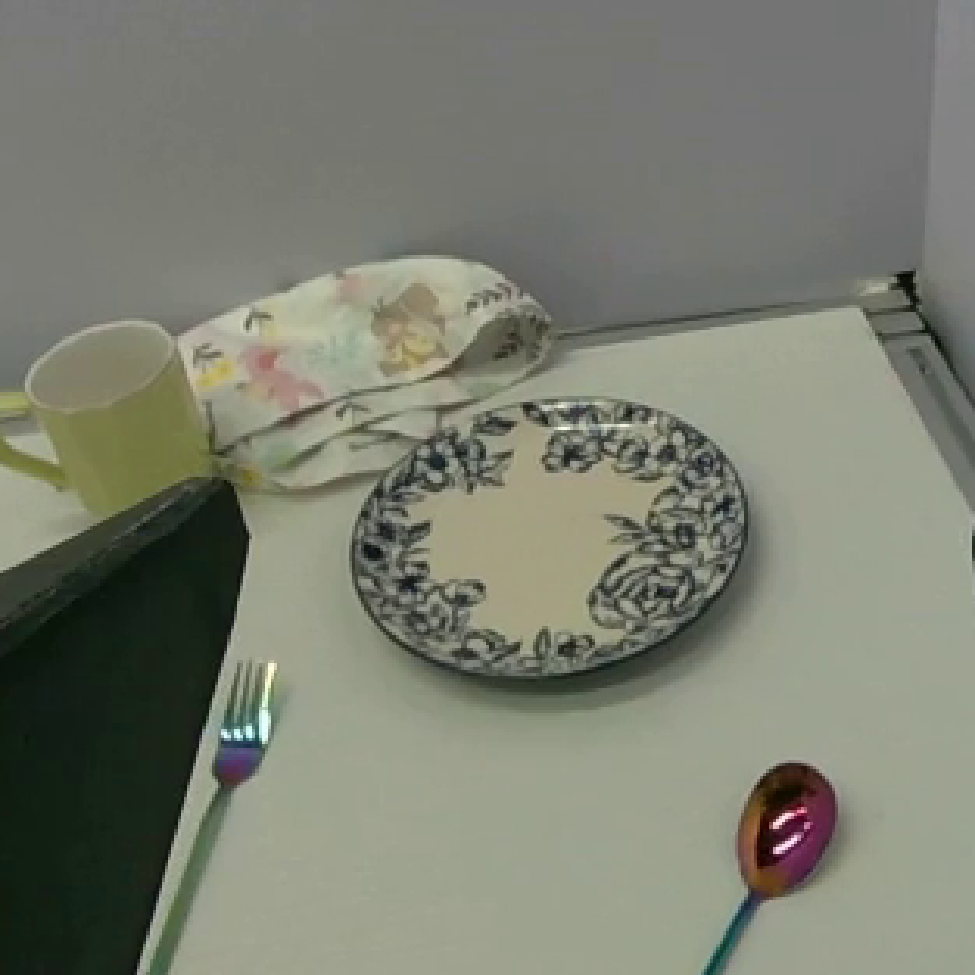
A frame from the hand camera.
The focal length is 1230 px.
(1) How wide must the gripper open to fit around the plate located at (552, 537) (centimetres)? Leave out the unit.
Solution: 21.5
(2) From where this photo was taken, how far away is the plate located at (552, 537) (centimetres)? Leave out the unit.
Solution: 68.8
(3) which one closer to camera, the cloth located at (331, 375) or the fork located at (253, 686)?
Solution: fork
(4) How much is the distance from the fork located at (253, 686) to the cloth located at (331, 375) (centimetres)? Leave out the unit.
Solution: 23.6
